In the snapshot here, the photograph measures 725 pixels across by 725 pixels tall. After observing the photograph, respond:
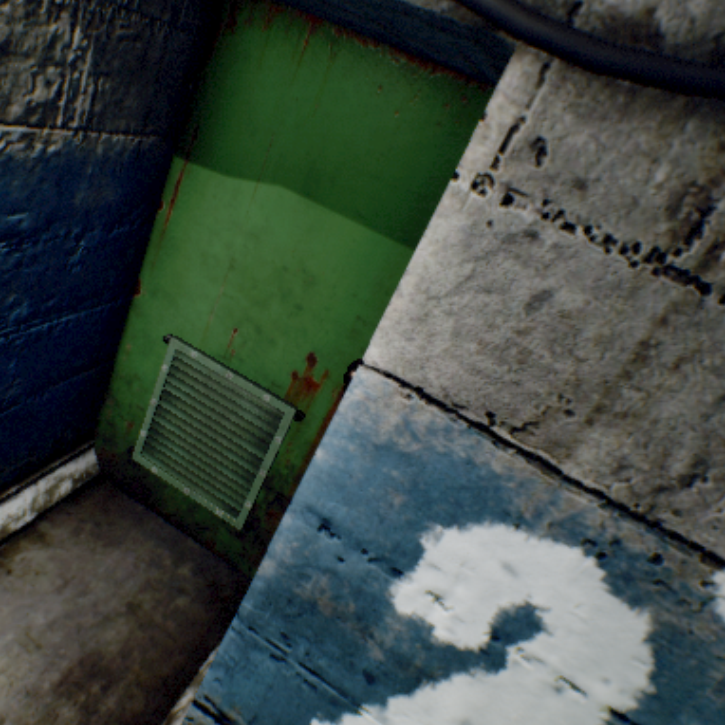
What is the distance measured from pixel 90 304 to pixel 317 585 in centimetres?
145

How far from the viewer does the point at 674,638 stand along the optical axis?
104 centimetres

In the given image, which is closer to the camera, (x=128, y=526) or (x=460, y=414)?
(x=460, y=414)

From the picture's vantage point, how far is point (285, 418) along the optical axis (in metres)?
2.31

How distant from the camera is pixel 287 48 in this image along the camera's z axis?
6.35ft

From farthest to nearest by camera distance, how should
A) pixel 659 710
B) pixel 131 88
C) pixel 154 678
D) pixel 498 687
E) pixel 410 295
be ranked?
1. pixel 154 678
2. pixel 131 88
3. pixel 498 687
4. pixel 659 710
5. pixel 410 295

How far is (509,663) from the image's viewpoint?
1141mm

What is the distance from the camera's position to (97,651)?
80.3 inches

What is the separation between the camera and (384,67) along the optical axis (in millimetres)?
1880

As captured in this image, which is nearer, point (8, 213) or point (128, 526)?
point (8, 213)

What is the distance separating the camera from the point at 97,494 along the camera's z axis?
8.64 ft

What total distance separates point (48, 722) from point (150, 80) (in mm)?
2034

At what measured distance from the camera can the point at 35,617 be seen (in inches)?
79.7

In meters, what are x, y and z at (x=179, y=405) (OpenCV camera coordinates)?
(-0.77, 0.18, 2.44)

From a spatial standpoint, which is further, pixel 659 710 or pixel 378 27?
pixel 378 27

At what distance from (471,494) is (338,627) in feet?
1.36

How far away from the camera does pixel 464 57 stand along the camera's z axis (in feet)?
4.37

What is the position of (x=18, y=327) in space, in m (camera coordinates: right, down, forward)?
(-1.11, -0.11, 1.80)

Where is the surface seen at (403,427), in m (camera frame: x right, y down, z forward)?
(0.06, 0.11, 1.06)

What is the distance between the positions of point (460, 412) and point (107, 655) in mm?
1745

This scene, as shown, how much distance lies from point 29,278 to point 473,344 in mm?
1435

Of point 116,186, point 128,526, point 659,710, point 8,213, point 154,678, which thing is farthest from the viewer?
point 128,526

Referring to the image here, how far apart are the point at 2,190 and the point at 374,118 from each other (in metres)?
1.13
